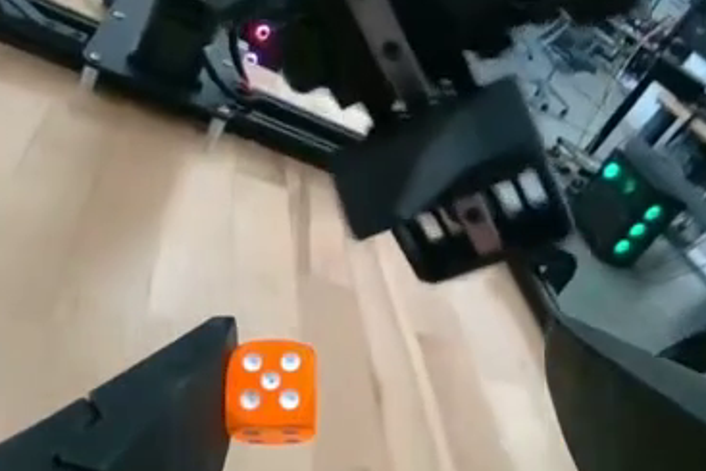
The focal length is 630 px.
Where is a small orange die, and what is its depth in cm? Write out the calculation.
Pixel: (270, 377)
Edges: (271, 341), (271, 443)
Apparent size = 443 − 341 = 102 px
Actual size ≈ 1.6 cm
Distance = focal length × actual size ÷ apparent size = 630 × 1.6 ÷ 102 = 9.9 cm
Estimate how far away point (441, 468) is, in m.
0.357
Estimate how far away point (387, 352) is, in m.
0.417
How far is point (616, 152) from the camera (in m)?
3.476
